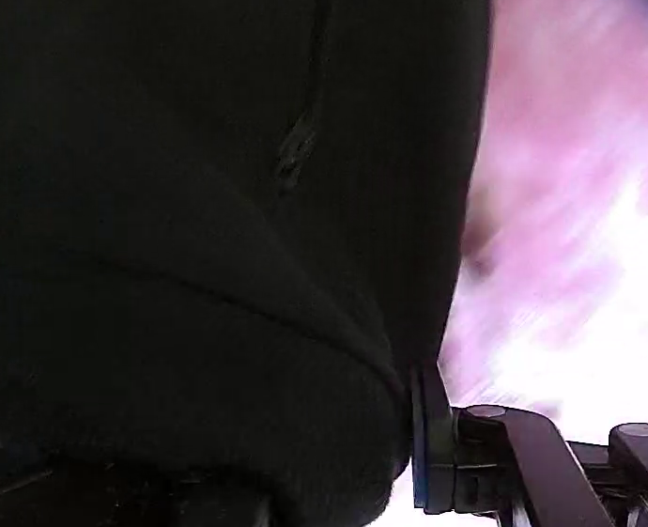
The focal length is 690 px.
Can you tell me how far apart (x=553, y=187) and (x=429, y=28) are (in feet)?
0.30

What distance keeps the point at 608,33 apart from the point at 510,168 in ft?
0.34

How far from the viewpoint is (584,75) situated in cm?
30.2

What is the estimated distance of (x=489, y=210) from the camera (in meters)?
0.27

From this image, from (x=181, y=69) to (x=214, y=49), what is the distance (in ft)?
0.04

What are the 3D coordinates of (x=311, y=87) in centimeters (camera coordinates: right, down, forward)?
(-0.4, -5.5, 21.7)

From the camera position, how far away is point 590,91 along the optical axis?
0.981 ft

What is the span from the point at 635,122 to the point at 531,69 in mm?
55

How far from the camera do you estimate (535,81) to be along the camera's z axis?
0.30 metres

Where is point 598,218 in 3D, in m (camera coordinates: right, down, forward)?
(0.114, -0.018, 0.278)

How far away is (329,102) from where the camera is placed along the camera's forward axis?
215 millimetres

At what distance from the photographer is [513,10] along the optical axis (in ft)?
1.01

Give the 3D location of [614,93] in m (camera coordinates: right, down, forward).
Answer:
(0.134, -0.078, 0.301)

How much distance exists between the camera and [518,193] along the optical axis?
27.7cm

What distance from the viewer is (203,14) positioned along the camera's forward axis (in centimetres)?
22.5

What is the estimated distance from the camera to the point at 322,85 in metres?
0.22

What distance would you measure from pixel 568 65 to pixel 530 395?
0.15 meters
